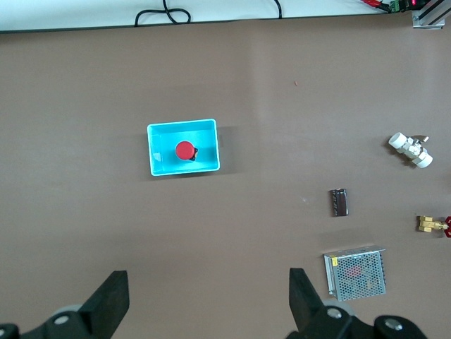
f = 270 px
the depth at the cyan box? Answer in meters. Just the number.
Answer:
0.591
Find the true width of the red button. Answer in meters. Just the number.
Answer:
0.044
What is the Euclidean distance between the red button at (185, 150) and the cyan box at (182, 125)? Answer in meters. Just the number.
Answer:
0.065
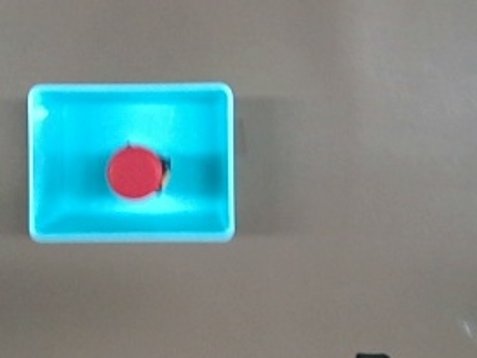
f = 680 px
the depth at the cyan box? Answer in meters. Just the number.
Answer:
0.496
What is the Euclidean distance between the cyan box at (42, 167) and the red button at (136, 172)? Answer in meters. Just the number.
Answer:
0.079
